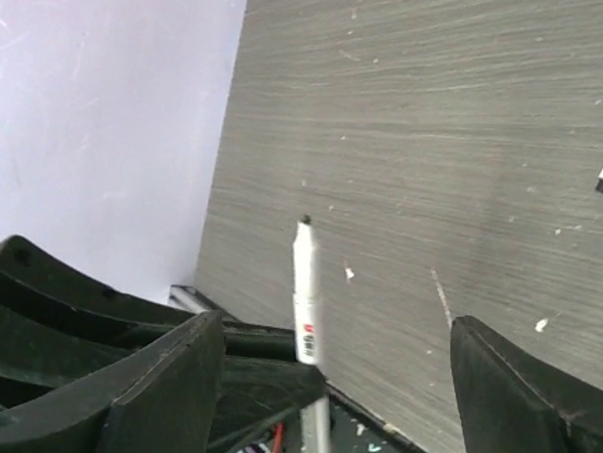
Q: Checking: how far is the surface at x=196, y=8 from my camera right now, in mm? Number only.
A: 738
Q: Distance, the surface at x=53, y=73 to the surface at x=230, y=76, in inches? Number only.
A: 8.8
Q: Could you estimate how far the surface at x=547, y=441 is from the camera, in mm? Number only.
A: 74
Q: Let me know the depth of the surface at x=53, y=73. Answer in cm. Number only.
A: 67.2
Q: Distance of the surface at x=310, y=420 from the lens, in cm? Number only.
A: 20.7
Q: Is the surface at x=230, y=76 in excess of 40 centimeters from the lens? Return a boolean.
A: true
